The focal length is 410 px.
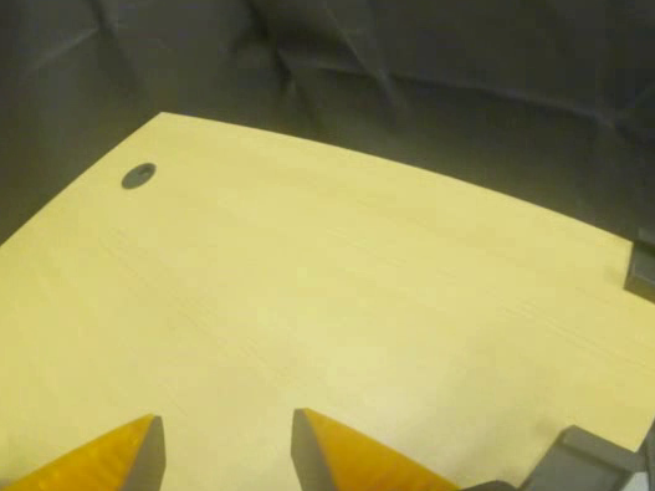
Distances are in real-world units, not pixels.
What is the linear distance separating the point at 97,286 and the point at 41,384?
0.426 ft

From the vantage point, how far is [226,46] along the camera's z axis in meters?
0.63

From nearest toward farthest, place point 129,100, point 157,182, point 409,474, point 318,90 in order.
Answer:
point 409,474
point 157,182
point 129,100
point 318,90

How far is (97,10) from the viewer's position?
47.6 centimetres

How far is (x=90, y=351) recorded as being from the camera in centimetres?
29.8

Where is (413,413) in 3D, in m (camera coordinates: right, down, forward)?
(0.058, 0.110, 0.225)

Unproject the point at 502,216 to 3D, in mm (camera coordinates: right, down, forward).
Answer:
(149, -29, 322)

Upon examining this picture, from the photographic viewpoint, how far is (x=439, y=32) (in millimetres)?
431

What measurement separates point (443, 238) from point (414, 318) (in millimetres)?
84

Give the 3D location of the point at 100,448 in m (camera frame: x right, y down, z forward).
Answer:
(-0.064, 0.070, 0.094)

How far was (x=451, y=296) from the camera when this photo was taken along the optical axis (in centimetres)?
28.0

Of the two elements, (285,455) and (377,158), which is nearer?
(285,455)

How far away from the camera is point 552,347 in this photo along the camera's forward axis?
234mm

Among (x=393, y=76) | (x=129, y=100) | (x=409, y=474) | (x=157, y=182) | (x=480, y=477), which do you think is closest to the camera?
(x=409, y=474)

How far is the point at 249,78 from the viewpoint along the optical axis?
68.8cm

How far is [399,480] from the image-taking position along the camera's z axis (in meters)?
0.09

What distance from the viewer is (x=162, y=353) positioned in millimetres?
287

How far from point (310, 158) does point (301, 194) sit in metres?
0.07

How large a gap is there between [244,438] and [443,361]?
0.14m

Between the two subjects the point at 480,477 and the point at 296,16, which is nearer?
the point at 480,477

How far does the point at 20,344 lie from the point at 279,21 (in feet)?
2.12

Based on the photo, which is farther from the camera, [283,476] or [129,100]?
[129,100]

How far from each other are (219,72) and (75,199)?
0.36 meters
